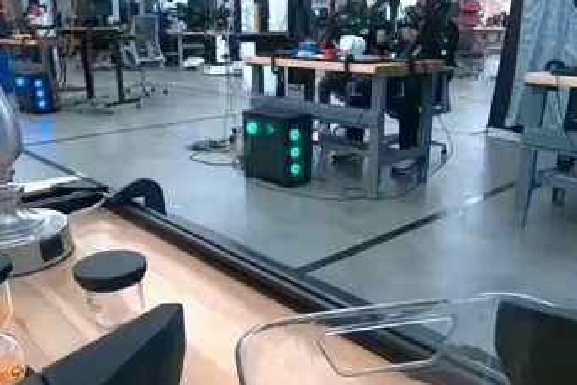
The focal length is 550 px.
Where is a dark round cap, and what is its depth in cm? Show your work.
Position in the image: (108, 271)
Opposite edges: (73, 271), (145, 271)
Size in pixels = 145 - 73 = 72 px
Actual size ~ 4.6 cm
Distance = focal length * actual size / size in pixels = 550 * 4.6 / 72 = 35.1 cm
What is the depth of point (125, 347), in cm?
8.5
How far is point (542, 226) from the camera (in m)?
3.071
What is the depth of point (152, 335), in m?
0.090
